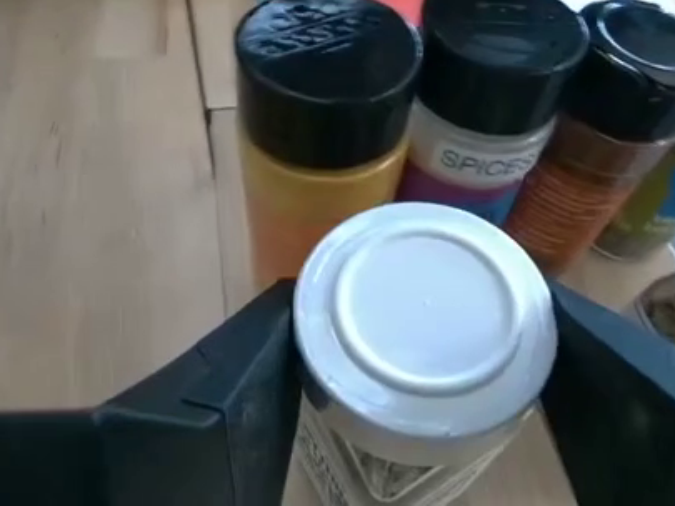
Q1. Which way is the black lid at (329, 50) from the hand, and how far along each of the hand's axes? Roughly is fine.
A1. The fingertips need to go 1 in to the left, 2 in up and 1 in forward.

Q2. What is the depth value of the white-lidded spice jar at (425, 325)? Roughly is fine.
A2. Around 3 in.

